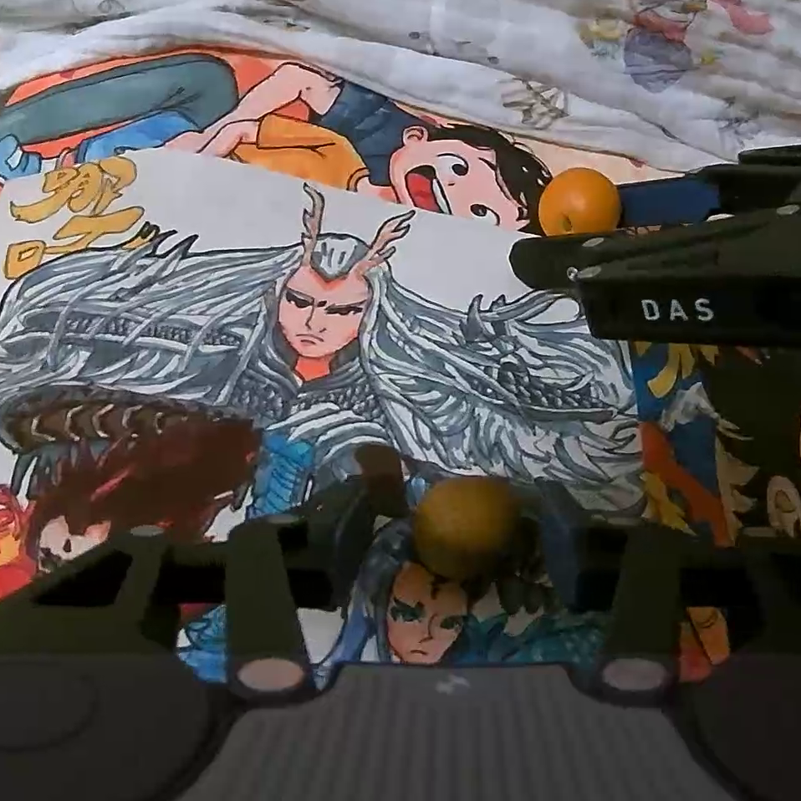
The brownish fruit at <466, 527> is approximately 1 in in width.
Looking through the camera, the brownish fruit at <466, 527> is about 6 in away.
